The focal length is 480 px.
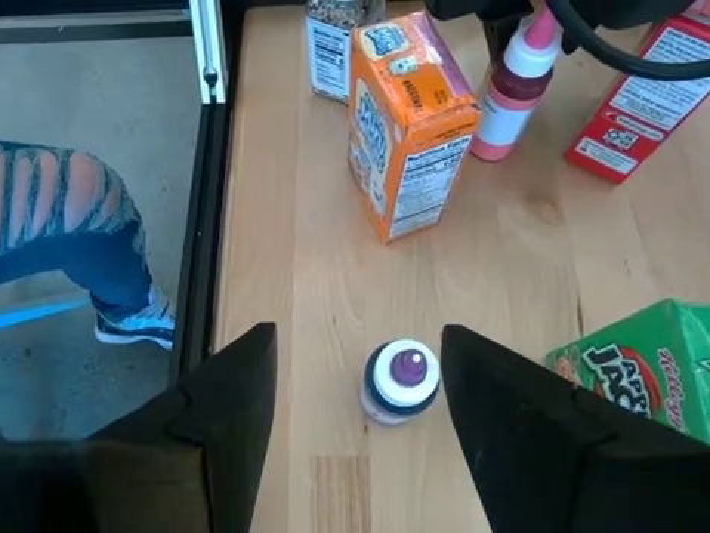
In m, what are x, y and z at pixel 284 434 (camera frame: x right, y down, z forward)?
(-0.043, 0.101, 0.287)

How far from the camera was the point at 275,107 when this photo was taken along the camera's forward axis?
0.378 meters

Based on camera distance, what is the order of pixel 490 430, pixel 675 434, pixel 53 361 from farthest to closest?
1. pixel 53 361
2. pixel 490 430
3. pixel 675 434

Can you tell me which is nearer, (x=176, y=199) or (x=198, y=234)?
(x=198, y=234)

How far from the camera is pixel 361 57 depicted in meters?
0.244

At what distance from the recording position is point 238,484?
7.5 centimetres

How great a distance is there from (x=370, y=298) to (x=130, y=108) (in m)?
1.326

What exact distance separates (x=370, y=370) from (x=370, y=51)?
0.154 m

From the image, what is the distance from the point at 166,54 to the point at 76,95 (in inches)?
11.76

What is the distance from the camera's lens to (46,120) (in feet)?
4.399

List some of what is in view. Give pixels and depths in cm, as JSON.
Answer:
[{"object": "violet-capped bottle", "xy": [403, 376], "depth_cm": 20.1}]

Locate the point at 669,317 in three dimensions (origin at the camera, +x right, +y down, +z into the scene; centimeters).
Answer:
(12.3, 2.0, 19.8)

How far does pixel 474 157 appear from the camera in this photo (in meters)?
0.361

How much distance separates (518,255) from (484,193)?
51 mm

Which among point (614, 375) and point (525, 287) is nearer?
point (614, 375)

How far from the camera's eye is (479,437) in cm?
8.9

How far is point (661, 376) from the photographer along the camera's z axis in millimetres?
200

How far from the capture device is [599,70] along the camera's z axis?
0.393 m
